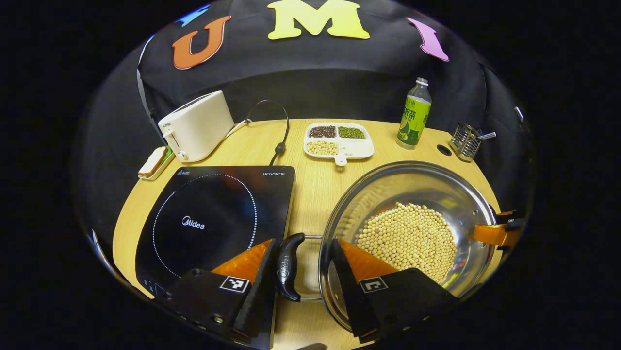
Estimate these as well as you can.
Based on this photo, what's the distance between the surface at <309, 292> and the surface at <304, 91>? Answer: 54.8 cm
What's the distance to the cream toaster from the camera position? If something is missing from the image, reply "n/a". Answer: 26.7 cm
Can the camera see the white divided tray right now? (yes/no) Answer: yes
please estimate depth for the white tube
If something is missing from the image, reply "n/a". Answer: n/a
